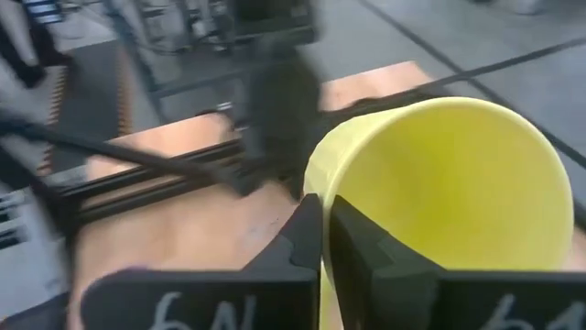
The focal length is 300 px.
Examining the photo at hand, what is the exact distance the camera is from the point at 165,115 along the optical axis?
2.03 meters

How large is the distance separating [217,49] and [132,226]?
1997 millimetres

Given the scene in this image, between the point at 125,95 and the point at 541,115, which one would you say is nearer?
the point at 541,115

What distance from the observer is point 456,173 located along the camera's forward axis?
5.47 inches

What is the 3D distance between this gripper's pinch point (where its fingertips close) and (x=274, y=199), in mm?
399

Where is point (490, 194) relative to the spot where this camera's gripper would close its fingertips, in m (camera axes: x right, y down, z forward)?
(0.077, -0.006, 0.022)

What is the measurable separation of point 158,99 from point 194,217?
1.70m

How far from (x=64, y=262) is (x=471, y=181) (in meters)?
0.53

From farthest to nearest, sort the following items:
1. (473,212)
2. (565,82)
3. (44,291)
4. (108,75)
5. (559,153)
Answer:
(108,75) → (565,82) → (559,153) → (44,291) → (473,212)

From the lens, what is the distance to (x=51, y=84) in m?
2.26

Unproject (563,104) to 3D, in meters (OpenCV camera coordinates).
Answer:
(1.687, -0.379, 1.853)

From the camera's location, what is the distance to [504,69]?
2110 mm

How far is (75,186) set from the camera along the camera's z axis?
19.70 inches

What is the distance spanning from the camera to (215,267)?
0.43 meters

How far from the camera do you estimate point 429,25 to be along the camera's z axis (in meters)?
2.55

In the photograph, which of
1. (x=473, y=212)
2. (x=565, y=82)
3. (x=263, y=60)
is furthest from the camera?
(x=565, y=82)

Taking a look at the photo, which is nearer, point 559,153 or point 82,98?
point 559,153

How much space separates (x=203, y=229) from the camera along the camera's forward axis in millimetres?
475

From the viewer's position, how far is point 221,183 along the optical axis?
0.53 m

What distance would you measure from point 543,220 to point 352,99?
1.874ft

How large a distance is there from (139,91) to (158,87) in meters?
0.36

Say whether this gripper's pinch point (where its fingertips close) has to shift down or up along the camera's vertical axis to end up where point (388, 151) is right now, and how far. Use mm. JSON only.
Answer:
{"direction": "up", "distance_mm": 25}

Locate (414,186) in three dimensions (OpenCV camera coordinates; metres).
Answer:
(0.063, 0.011, 0.154)

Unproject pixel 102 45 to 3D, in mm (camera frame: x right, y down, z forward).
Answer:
(-1649, -1054, 2636)

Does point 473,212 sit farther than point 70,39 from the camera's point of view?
No

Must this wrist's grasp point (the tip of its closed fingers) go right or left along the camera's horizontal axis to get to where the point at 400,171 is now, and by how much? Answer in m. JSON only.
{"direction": "right", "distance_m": 0.045}

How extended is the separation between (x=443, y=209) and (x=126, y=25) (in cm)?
181.7
